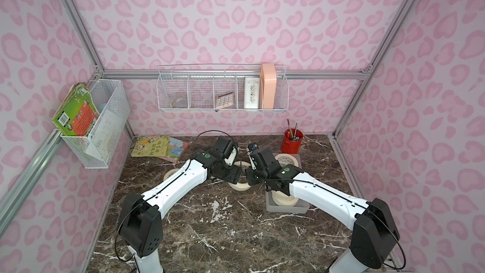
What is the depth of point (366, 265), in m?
0.48
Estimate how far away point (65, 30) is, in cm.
77.1
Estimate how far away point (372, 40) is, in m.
0.88
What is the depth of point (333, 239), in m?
0.86
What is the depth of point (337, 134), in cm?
125.0
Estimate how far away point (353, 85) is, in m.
1.04
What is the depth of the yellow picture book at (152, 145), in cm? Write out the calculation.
Opposite edges: (134, 145), (169, 145)
True size ~ 20.2 cm
Size in pixels = 169 - 134 = 35 px
Focal length ~ 210 px
Distance from the camera = focal length * true size / size in pixels = 210 * 20.2 / 35 = 121.2 cm
